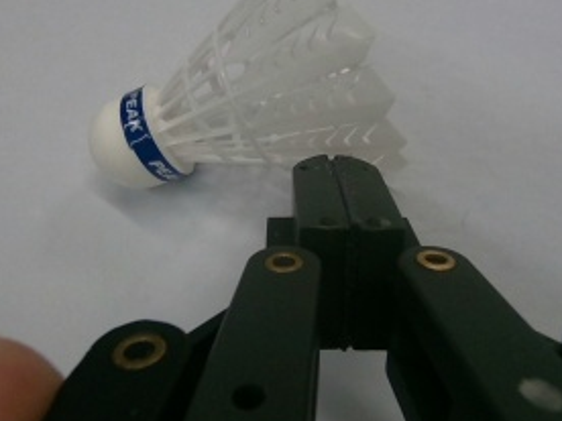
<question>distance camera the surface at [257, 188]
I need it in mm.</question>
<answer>131 mm</answer>
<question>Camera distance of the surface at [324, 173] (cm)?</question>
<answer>10.1 cm</answer>
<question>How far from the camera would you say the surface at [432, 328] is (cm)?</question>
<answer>6.1 cm</answer>
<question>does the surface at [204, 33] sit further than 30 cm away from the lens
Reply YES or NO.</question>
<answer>NO</answer>
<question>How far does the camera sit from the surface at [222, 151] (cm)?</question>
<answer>12.1 cm</answer>
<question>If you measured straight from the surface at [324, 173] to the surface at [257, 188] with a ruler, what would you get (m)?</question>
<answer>0.035 m</answer>
